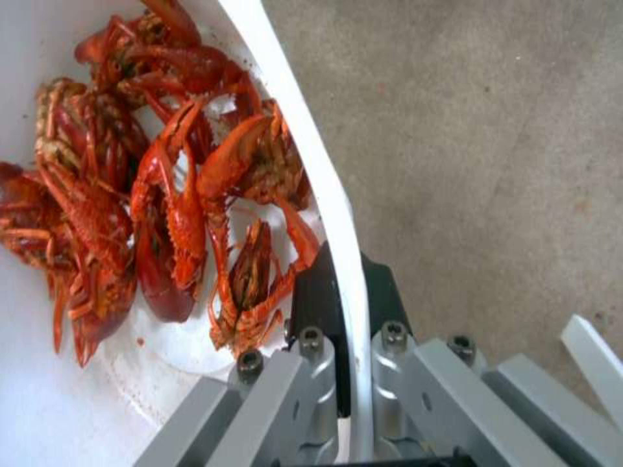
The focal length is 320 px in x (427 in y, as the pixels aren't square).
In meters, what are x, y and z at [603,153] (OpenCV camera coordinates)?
(0.546, -0.115, 0.580)

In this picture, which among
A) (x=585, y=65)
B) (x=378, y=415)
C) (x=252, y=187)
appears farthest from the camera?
(x=585, y=65)

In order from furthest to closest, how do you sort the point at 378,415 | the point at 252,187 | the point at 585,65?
the point at 585,65 > the point at 252,187 > the point at 378,415

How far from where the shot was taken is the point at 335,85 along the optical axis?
672 mm

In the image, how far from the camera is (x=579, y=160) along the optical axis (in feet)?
1.93

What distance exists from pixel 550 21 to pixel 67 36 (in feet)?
2.34

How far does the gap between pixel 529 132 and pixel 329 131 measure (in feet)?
1.27

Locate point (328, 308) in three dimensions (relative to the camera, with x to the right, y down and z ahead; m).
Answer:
(0.006, 0.019, 0.108)

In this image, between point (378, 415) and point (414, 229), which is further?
point (414, 229)

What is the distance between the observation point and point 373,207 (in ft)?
2.28

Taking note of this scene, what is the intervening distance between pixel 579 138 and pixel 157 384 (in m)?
0.74

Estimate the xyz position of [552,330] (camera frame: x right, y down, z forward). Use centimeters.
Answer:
(49.3, 14.5, 63.5)

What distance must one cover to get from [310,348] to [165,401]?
0.521 ft

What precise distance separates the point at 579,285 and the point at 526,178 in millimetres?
191

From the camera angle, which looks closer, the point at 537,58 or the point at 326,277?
the point at 326,277

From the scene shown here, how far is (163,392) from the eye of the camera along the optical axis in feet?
0.68

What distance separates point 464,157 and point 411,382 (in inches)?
24.94

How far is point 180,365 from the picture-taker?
0.675 ft

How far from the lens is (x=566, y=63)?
1.857ft

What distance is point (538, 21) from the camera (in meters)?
0.56

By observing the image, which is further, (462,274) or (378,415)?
(462,274)

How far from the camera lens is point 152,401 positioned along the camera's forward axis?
20.7 cm

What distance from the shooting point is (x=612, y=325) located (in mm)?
606
